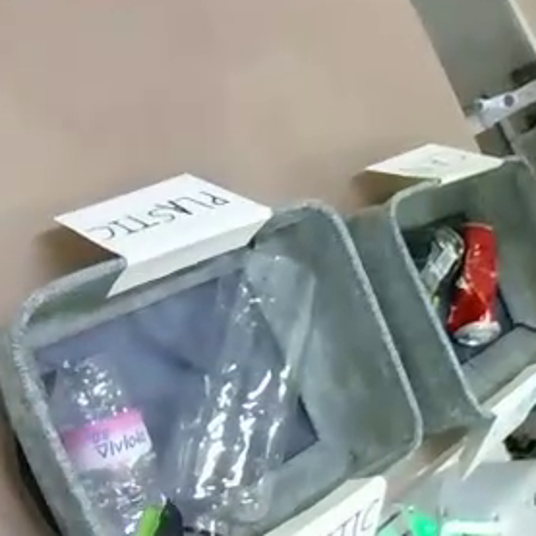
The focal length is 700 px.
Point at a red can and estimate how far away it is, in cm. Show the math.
Position in the image: (478, 285)
Edges: (473, 223), (473, 345)
Apparent size = 345 − 223 = 122 px
Physical size ≈ 13.7 cm
Distance = focal length × physical size ÷ apparent size = 700 × 13.7 ÷ 122 = 78.6 cm
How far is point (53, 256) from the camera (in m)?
0.49
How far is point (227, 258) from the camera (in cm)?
56.7
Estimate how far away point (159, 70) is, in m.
0.59
